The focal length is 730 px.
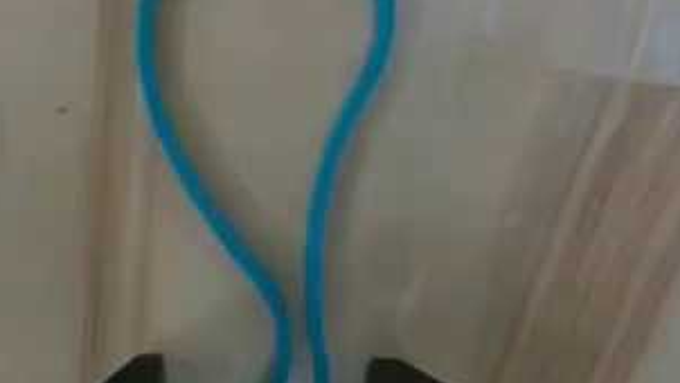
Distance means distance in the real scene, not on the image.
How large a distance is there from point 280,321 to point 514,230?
0.04 m

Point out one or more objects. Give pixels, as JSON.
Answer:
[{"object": "thin blue rubber band", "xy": [253, 235]}]

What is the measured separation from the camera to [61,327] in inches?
3.91

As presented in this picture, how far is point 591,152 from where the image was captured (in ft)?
0.35

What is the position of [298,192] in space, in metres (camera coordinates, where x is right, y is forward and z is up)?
(-0.006, 0.101, 0.000)

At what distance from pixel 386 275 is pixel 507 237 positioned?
1.7cm

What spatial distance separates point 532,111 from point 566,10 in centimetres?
1.3

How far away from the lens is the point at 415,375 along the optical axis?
100 millimetres

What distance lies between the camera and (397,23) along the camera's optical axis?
0.321ft

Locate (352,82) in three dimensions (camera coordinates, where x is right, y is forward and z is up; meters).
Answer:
(0.001, 0.099, 0.014)

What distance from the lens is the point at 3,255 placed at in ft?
0.31

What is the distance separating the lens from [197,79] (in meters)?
0.10

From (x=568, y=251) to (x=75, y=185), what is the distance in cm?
6.9

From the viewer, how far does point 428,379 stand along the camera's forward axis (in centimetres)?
9.8

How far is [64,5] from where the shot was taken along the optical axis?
0.09 meters
